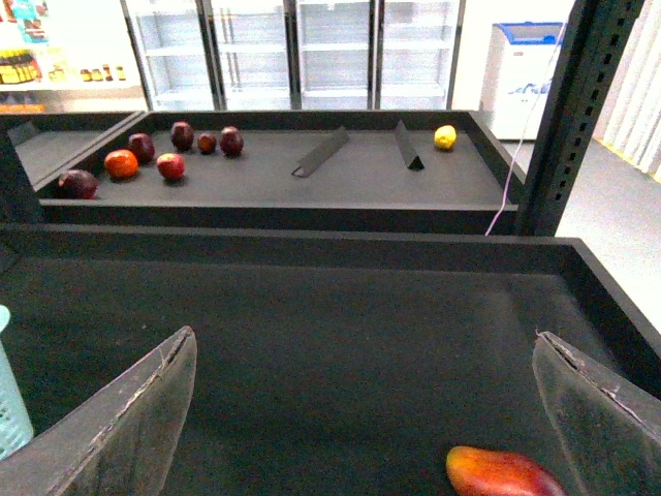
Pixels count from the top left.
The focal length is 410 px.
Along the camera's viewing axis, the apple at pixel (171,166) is 1126 millimeters out.
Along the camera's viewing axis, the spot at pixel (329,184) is 1105 millimeters out.
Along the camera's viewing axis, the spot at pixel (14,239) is 829 millimeters out.
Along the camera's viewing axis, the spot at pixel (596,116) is 647 millimeters out.
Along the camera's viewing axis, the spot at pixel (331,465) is 479 millimeters out.
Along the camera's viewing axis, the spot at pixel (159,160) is 1133 millimeters out.
